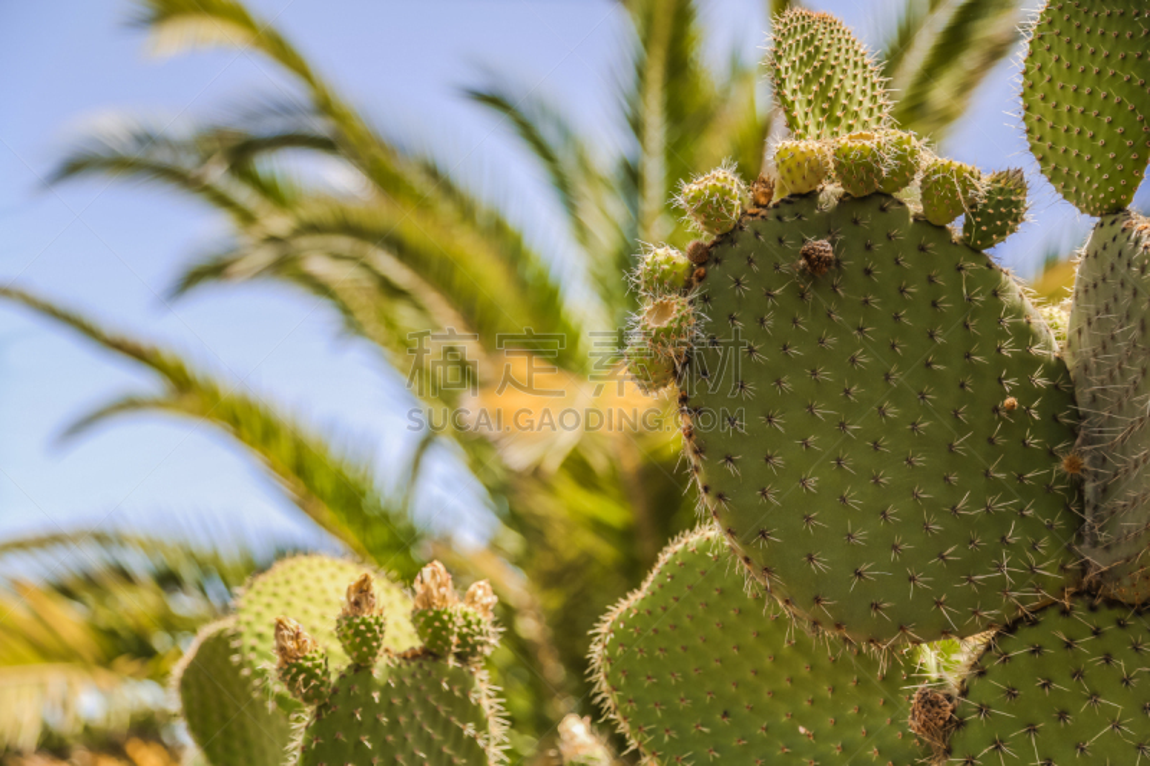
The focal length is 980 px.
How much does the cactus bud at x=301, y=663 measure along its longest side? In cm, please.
6.8 centimeters

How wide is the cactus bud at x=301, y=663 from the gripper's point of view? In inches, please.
1.5 inches

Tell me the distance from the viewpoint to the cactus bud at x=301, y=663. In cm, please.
71.2 centimeters

